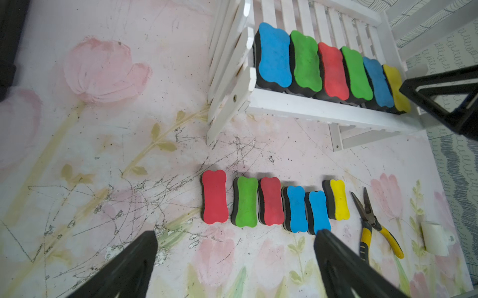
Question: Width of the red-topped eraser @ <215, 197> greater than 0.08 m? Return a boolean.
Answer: False

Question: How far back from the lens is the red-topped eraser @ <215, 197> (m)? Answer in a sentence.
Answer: In this image, the depth of the red-topped eraser @ <215, 197> is roughly 0.247 m.

